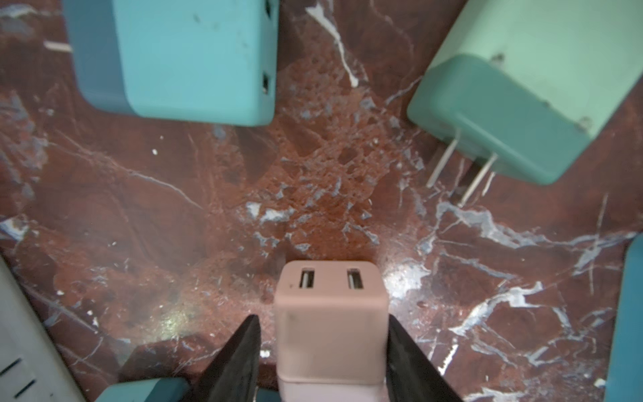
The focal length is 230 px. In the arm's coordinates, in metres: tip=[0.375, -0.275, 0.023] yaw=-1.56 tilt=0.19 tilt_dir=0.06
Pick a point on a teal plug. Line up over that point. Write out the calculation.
Teal plug: at (534, 70)
Where the gripper would land: (320, 327)
Gap right in the picture ~ 0.050 m
Gap up in the picture ~ 0.086 m
Picture right, in the arm's axes = (cos(yaw), sin(yaw)) = (cos(-1.56), sin(-1.56)) = (0.011, -1.000)
Picture up, in the arm's axes = (-sin(yaw), cos(yaw)) = (1.000, 0.011)
Move = gap right * picture right + gap up * picture up = 0.050 * (0.011, -1.000) + 0.086 * (1.000, 0.011) = (0.087, -0.049) m
Goal = tip + move = (0.375, -0.275) + (0.087, -0.049) = (0.462, -0.324) m
Distance to move = sqrt(0.087**2 + (-0.049)**2) = 0.100 m
Already lined up (within 0.02 m)? 0.100 >= 0.02, so no
